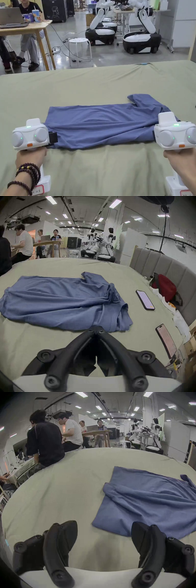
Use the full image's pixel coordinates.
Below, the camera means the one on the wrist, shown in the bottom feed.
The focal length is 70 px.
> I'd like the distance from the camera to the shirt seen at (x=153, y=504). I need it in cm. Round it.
17 cm
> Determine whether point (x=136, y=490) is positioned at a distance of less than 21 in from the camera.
Yes
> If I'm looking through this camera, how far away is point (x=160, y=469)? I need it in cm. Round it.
33 cm
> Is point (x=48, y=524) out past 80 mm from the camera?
Yes
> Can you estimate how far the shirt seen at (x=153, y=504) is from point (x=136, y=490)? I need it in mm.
75 mm
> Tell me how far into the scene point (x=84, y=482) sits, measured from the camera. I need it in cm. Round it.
29 cm
